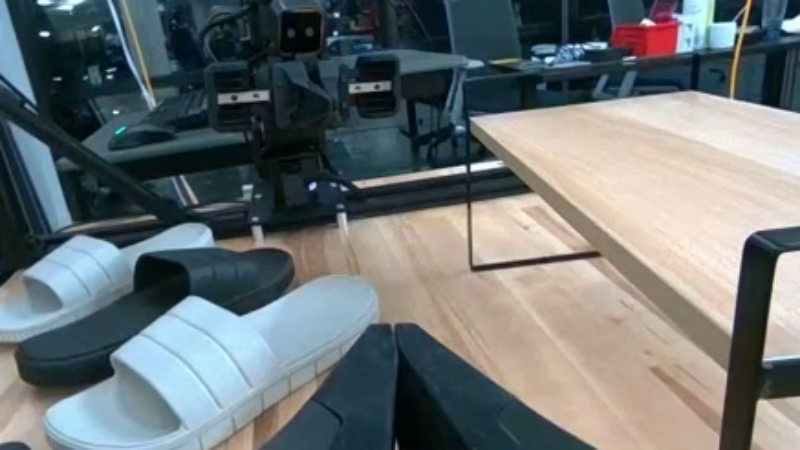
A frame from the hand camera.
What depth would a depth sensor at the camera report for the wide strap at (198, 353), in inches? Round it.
15 inches

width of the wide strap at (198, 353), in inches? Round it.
3 inches

